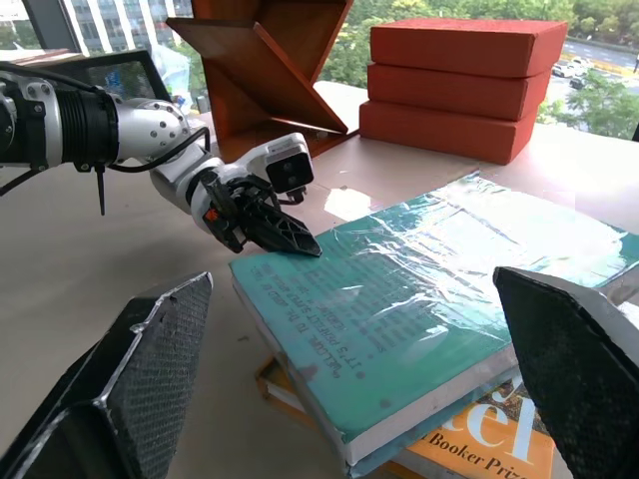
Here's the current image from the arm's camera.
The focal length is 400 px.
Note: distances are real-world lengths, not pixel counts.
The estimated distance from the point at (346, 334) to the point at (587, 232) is 19.4 cm.
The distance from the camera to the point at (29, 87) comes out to 27.9 cm.
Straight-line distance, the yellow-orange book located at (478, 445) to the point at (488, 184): 23.2 cm.
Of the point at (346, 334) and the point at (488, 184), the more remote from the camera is the point at (488, 184).
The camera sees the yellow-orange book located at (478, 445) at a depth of 19.6 cm.
